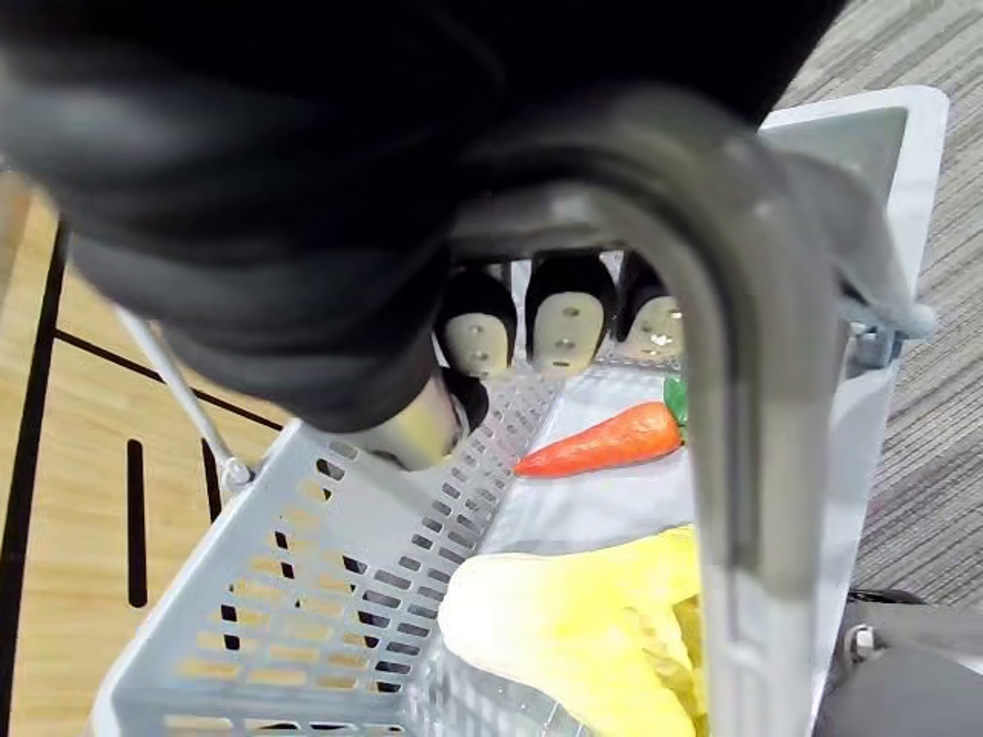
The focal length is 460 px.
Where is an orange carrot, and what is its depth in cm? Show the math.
Location: (642, 433)
Endpoints: (537, 475), (674, 420)
Size in pixels = √((674 - 537)² + (475 - 420)²) = 148 px
Actual size ≈ 11.3 cm
Depth = focal length × actual size / size in pixels = 460 × 11.3 / 148 = 35.1 cm
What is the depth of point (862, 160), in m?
0.19
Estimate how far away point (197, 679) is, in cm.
22.7
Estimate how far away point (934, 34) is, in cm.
72.7
